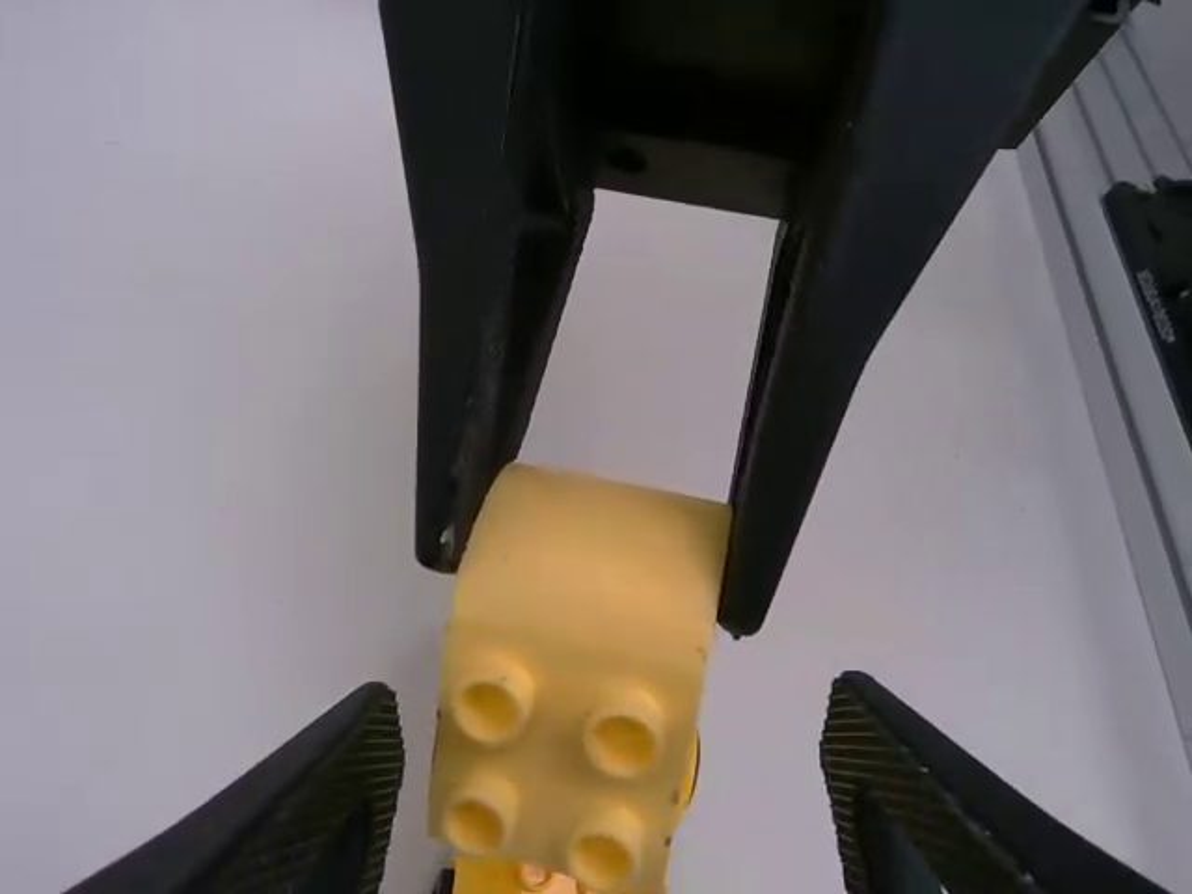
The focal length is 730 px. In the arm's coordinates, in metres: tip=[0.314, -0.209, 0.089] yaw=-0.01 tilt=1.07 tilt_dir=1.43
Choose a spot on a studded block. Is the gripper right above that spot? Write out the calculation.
Studded block: at (578, 645)
Going straight down, the gripper lands at: (615, 717)
Error right in the picture: about -0.008 m
Error up in the picture: about 0.004 m
Picture right, in the arm's axes = (cos(yaw), sin(yaw)) = (cos(-0.01), sin(-0.01)) = (1.000, -0.010)
Picture up, in the arm's axes = (-sin(yaw), cos(yaw)) = (0.010, 1.000)
Move = error right * picture right + error up * picture up = -0.008 * (1.000, -0.010) + 0.004 * (0.010, 1.000) = (-0.008, 0.004) m
Target = tip + move = (0.314, -0.209) + (-0.008, 0.004) = (0.306, -0.205) m
Distance to move = sqrt((-0.008)^2 + 0.004^2) = 0.009 m
Lined up (within 0.02 m)? 0.009 < 0.02, so yes
